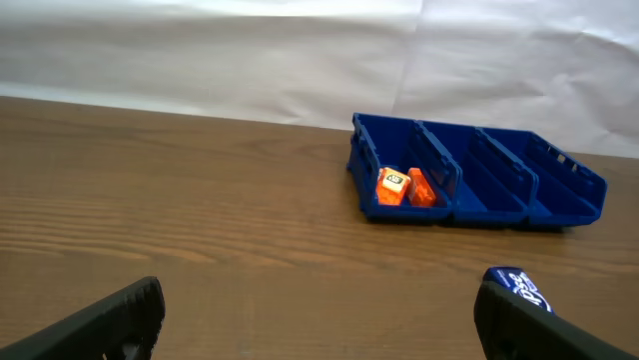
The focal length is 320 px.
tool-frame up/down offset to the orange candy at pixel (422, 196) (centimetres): down by 11.9
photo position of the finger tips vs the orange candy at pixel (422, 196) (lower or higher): lower
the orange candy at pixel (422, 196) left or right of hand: right
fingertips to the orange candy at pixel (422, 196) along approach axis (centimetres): 28.1
